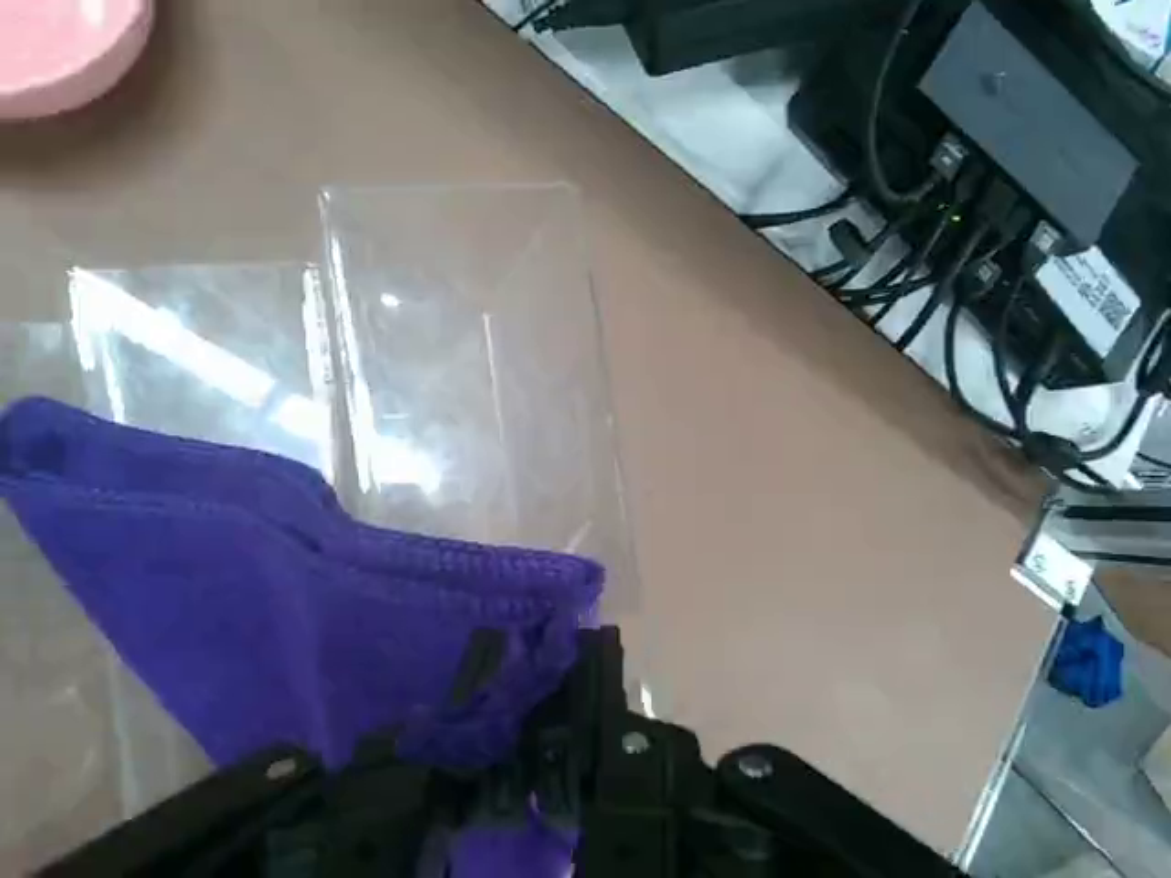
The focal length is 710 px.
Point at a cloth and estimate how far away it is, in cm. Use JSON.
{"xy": [1087, 663], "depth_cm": 163.1}
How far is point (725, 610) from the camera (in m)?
0.381
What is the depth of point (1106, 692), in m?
1.628
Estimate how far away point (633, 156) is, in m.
0.387
